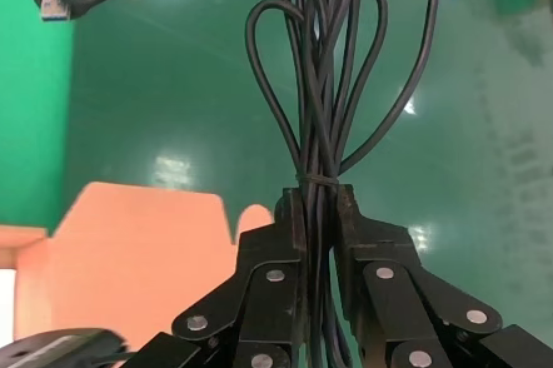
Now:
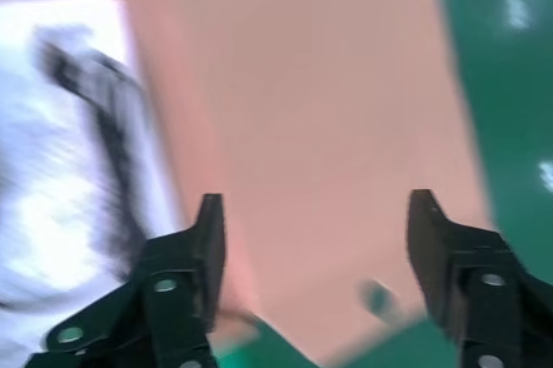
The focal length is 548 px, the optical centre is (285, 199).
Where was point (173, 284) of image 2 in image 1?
on the gripper
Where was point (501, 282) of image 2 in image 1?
on the gripper
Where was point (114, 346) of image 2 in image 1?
on the gripper
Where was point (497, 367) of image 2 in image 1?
on the gripper
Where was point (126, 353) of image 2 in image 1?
on the gripper
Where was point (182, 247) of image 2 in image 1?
on the gripper
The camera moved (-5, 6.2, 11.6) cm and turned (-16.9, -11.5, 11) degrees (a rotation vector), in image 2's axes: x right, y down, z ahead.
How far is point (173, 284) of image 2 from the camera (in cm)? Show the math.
Match in image 1: it moves with the camera, so can't triangulate
Depth by eye ≈ 11.4 cm
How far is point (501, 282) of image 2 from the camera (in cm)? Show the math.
Match in image 1: it moves with the camera, so can't triangulate
Depth by eye ≈ 11.3 cm
